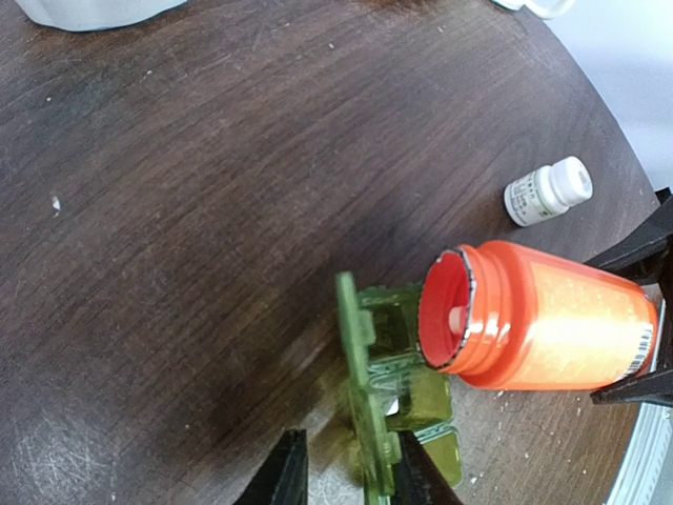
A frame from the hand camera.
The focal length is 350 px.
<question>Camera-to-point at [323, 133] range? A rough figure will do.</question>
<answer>159 mm</answer>
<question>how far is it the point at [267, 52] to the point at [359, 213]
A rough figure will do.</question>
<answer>97 mm</answer>
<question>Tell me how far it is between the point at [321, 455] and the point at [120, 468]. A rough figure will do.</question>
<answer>79 mm</answer>
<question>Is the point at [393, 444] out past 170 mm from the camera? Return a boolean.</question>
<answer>false</answer>
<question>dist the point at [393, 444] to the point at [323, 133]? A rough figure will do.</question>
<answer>134 mm</answer>
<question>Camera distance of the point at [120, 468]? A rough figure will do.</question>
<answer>96 mm</answer>
